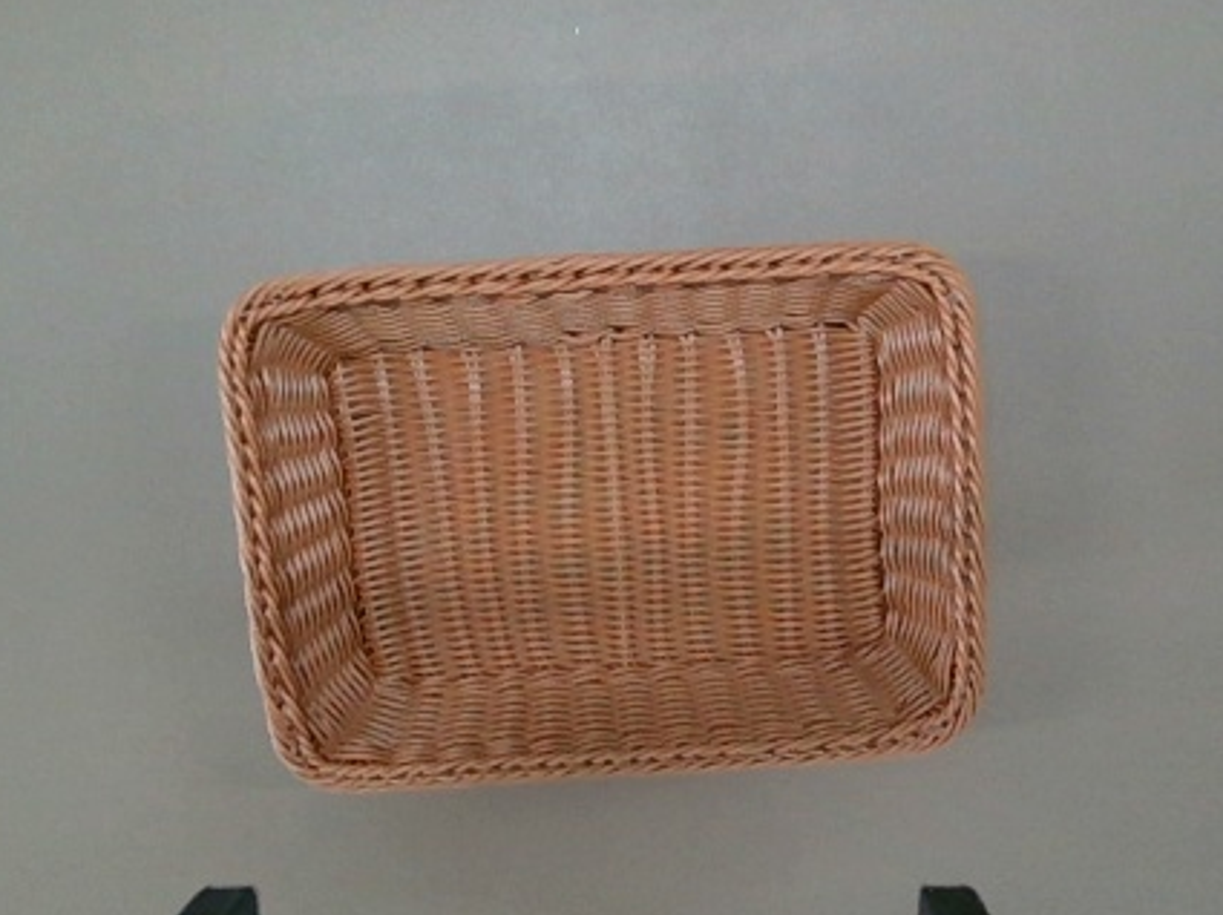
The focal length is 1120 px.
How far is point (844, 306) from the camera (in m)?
0.55
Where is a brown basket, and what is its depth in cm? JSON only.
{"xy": [585, 513], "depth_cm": 57.3}
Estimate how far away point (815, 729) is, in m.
0.53
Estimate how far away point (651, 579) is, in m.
0.58
